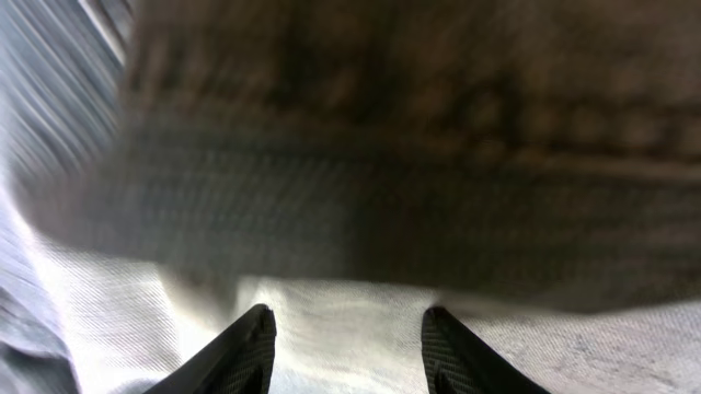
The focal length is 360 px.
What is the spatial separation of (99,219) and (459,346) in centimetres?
12.0

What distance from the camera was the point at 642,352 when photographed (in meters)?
0.084

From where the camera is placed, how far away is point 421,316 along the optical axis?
0.339 ft

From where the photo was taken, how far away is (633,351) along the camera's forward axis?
0.085 m

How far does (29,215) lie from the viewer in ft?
0.422

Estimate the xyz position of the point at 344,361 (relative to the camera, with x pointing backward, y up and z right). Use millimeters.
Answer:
(-122, -57, -1)

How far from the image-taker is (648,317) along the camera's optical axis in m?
0.081

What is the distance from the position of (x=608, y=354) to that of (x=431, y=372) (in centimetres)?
4.5

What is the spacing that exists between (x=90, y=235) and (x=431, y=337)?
0.120 metres

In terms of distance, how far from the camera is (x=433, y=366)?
0.283ft

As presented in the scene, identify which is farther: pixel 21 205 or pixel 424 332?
pixel 21 205

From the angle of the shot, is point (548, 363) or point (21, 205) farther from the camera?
point (21, 205)

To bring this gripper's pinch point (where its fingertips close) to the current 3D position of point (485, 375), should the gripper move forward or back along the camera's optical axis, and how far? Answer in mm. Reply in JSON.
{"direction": "back", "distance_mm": 36}

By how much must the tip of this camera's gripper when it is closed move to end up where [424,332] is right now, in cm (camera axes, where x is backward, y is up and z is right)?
(-0.2, -0.2, 2.1)

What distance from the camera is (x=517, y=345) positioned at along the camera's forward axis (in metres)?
0.096

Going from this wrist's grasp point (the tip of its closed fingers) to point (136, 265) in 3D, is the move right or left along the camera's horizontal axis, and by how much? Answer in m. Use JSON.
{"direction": "left", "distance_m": 0.076}

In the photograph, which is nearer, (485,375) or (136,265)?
(485,375)

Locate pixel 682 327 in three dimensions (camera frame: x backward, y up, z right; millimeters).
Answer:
(-79, -30, 75)

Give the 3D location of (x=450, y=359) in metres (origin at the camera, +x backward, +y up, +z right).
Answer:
(-0.072, -0.034, 0.021)

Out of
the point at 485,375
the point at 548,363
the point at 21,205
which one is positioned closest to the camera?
the point at 485,375

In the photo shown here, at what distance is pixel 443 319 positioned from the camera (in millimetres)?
82

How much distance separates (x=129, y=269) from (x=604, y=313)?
0.149 m

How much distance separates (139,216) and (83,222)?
0.027 meters

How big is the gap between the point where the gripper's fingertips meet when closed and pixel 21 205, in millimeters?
125

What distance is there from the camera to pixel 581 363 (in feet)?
0.300

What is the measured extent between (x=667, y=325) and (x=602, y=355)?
1.6 centimetres

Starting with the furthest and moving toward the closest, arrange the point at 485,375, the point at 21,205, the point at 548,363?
the point at 21,205 > the point at 548,363 > the point at 485,375
